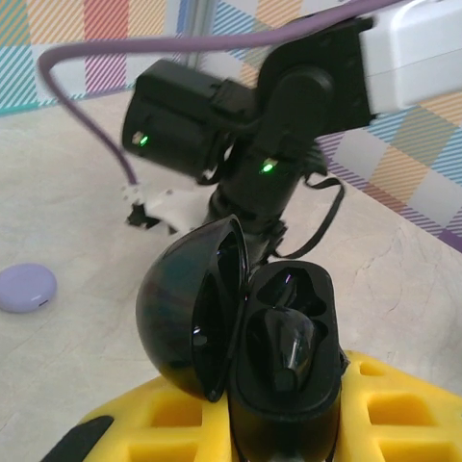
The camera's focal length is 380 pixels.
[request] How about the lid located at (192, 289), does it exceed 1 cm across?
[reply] Yes
